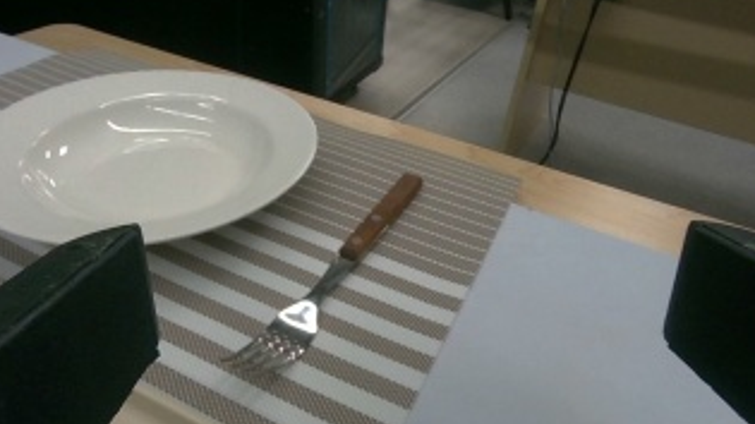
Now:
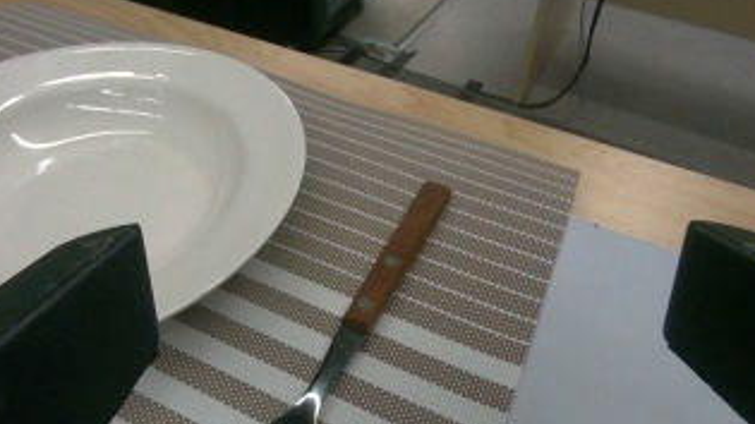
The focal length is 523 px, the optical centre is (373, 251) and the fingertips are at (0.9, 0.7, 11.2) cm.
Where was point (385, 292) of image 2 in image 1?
[371, 235]
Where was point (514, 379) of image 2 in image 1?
[462, 294]
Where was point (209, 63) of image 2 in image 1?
[251, 88]
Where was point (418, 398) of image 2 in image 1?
[392, 301]
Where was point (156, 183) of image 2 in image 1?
[204, 164]
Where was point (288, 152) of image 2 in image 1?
[303, 145]
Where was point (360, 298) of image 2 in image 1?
[353, 236]
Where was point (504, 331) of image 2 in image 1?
[457, 267]
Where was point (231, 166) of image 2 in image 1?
[259, 155]
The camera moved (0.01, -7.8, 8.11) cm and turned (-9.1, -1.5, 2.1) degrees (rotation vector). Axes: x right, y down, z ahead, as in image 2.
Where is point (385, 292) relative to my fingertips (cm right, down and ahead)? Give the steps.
Same point in image 1: (371, 235)
Lens distortion: small
Corrected for the turn = (371, 235) rotated by (9.1, 1.5, -2.1) degrees = (383, 151)
Parallax in y = 151 - 292 = -141 px
Pixels from centre = 151 - 251 = -100 px
Depth = (focal length * move down - pixels from centre * move ahead) / parallax = (523 * (-7.8) - (-100) * 8.11) / (-141) = (-4079.4 - (-811)) / (-141) = -3268.4 / (-141) = 23.2 cm
Right of the camera = (x - centre x) * depth / focal length = (385 - 373) * 23.2 / 523 = 0.5 cm
Down from the camera = (y - centre y) * depth / focal length = (292 - 251) * 23.2 / 523 = 1.8 cm
Offset = (right, down, depth) - fingertips = (0.5, 1.8, 23.2) - (0.9, 0.7, 11.2) = (-0.4, 1.1, 12.0) cm
Between the fingers? no
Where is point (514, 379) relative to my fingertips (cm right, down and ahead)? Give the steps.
Same point in image 1: (462, 294)
Lens distortion: small
Corrected for the turn = (462, 294) rotated by (9.1, 1.5, -2.1) degrees = (476, 207)
Parallax in y = 207 - 379 = -172 px
Pixels from centre = 207 - 251 = -44 px
Depth = (focal length * move down - pixels from centre * move ahead) / parallax = (523 * (-7.8) - (-44) * 8.11) / (-172) = (-4079.4 - (-356.84)) / (-172) = -3722.56 / (-172) = 21.6 cm
Right of the camera = (x - centre x) * depth / focal length = (514 - 373) * 21.6 / 523 = 5.8 cm
Down from the camera = (y - centre y) * depth / focal length = (379 - 251) * 21.6 / 523 = 5.3 cm
Offset = (right, down, depth) - fingertips = (5.8, 5.3, 21.6) - (0.9, 0.7, 11.2) = (4.9, 4.6, 10.4) cm
Between the fingers? no
